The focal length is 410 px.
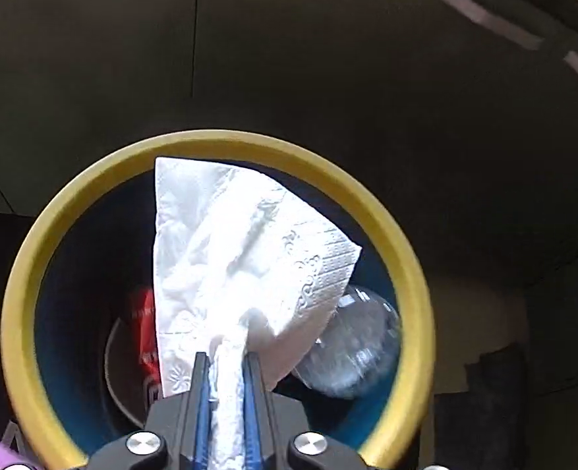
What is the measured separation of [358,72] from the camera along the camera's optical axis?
44.3 cm

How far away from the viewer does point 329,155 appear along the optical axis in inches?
22.85

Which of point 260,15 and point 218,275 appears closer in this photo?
point 218,275

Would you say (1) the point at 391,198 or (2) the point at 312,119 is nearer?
(2) the point at 312,119

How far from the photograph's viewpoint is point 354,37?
1.311 feet

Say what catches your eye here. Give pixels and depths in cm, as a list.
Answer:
- white paper napkin [248, 255]: 13.1 cm

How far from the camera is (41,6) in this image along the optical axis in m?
0.339

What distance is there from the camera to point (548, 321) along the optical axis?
806mm

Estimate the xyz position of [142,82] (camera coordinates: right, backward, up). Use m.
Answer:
(-0.176, -0.460, 0.195)

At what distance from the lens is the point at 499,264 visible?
0.853 metres

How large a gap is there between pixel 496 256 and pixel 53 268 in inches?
34.12

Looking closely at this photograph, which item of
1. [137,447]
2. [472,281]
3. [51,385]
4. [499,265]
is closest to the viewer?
[137,447]

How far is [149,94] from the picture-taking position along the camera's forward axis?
479 millimetres

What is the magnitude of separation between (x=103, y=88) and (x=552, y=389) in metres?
1.029

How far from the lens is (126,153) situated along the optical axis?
0.729ft

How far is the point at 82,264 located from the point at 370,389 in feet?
0.627

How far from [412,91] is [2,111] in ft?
1.887

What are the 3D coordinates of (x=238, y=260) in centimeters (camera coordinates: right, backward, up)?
(-1.6, -12.8, -0.8)
